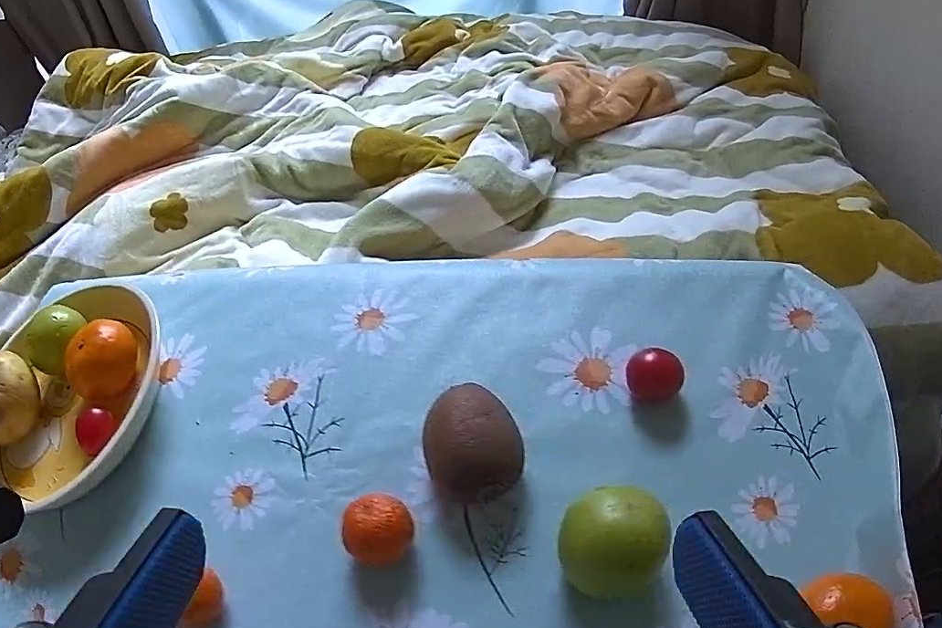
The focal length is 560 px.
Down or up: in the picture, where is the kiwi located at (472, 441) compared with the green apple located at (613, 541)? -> up
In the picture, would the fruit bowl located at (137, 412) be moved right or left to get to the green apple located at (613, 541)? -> right
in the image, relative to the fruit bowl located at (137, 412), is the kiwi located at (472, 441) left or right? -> right
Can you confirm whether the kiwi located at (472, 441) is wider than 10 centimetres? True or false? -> False.
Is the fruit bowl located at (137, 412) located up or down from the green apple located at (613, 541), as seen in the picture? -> up
